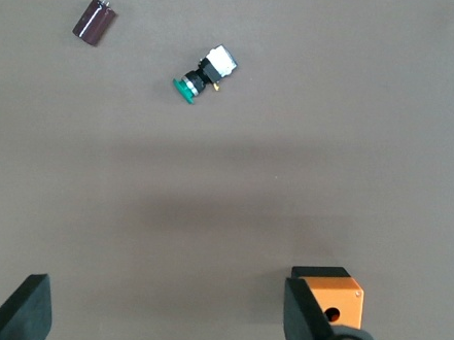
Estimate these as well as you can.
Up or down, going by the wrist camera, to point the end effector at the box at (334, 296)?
down

